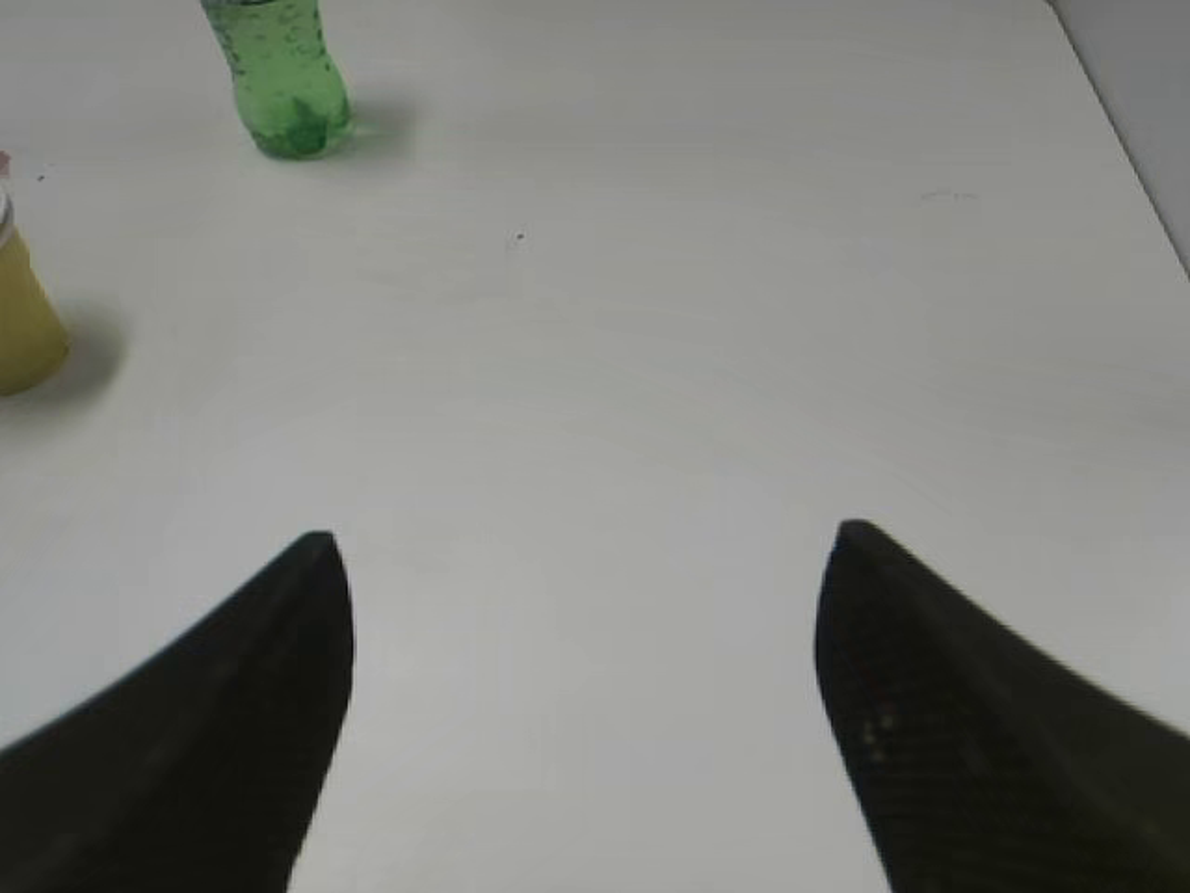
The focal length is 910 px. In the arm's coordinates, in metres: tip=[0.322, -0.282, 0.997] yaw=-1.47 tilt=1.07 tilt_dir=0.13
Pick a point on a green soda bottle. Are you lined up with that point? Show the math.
Green soda bottle: at (290, 93)
Spot straight below the gripper: below the picture
Offset right in the picture ≈ -0.157 m
Offset up in the picture ≈ 0.373 m
Picture right, in the arm's axes = (cos(yaw), sin(yaw)) = (cos(-1.47), sin(-1.47)) = (0.101, -0.995)
Picture up, in the arm's axes = (-sin(yaw), cos(yaw)) = (0.995, 0.101)
Move = offset right · picture right + offset up · picture up = -0.157 · (0.101, -0.995) + 0.373 · (0.995, 0.101) = (0.355, 0.194) m
Goal = tip + move = (0.322, -0.282) + (0.355, 0.194) = (0.677, -0.088) m
Distance to move = √(0.355² + 0.194²) = 0.405 m
Lined up (within 0.02 m)? 0.405 ≥ 0.02, so no
